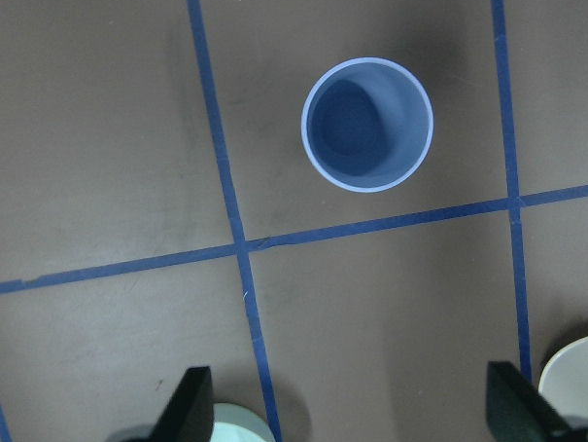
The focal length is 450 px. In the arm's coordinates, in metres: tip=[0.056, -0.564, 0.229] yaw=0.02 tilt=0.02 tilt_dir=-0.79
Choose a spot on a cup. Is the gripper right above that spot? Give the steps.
Cup: at (367, 125)
Going straight down, the gripper lands at: (323, 250)
Offset right in the picture ≈ 0.037 m
Offset up in the picture ≈ 0.104 m
Picture right, in the arm's axes = (cos(yaw), sin(yaw)) = (cos(0.02), sin(0.02)) = (1.000, 0.020)
Picture up, in the arm's axes = (-sin(yaw), cos(yaw)) = (-0.020, 1.000)
Move = offset right × picture right + offset up × picture up = 0.037 × (1.000, 0.020) + 0.104 × (-0.020, 1.000) = (0.035, 0.105) m
Goal = tip + move = (0.056, -0.564) + (0.035, 0.105) = (0.091, -0.459) m
Distance to move = √(0.035² + 0.105²) = 0.111 m
Lined up (within 0.02 m)? 0.111 ≥ 0.02, so no
